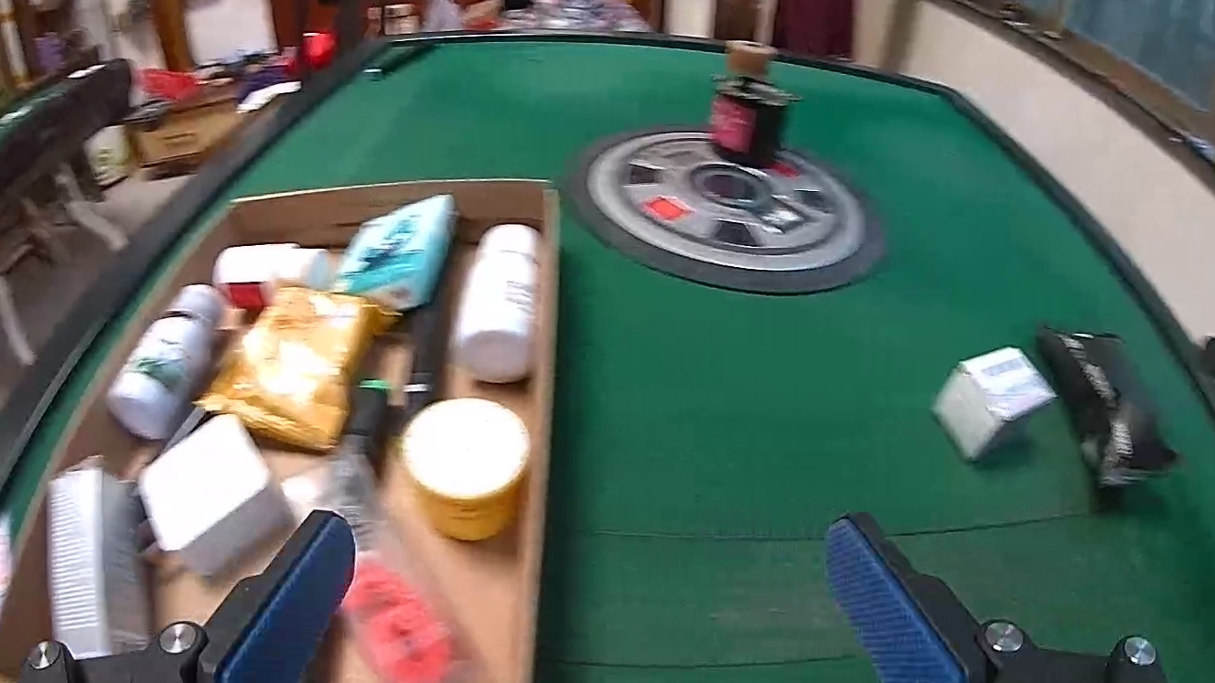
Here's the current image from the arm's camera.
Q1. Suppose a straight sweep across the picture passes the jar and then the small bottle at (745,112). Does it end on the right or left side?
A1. Right.

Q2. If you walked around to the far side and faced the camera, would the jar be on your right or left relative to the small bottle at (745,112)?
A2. Right.

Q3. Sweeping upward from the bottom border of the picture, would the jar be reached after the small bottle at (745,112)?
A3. No.

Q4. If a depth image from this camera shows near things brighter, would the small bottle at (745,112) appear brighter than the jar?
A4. No.

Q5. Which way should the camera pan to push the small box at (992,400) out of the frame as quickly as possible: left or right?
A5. Left.

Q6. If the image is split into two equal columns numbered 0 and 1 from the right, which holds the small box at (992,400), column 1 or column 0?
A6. Column 0.

